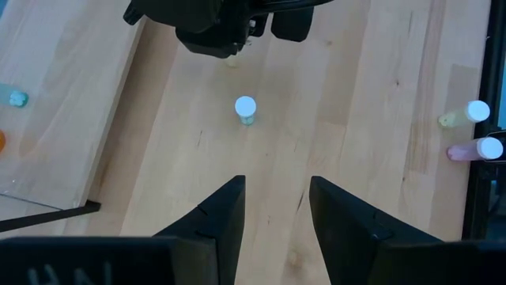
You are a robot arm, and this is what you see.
which closer to hand, the white round cap near (245, 103) or the pink bottle	The white round cap.
